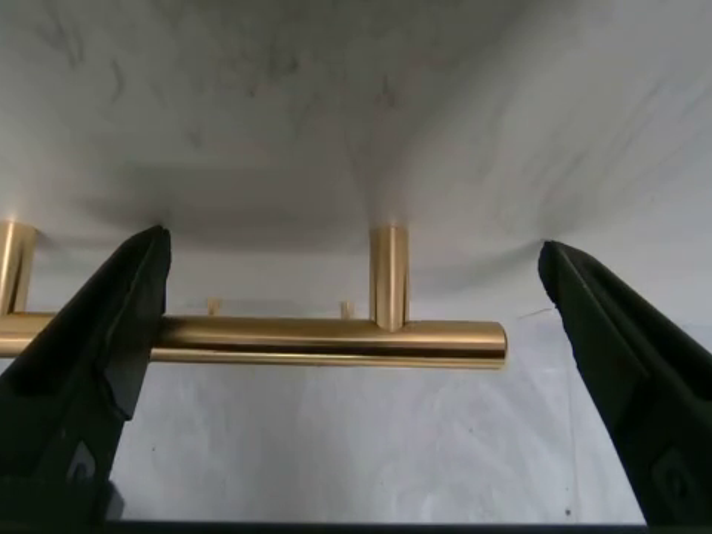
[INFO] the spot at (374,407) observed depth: 50.2 centimetres.
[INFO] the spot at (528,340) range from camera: 52.2 centimetres.
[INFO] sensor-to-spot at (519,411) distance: 50.9 centimetres.
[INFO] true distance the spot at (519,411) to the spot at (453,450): 7.9 centimetres.
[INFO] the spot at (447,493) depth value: 49.1 centimetres.
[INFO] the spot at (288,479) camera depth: 48.8 centimetres.
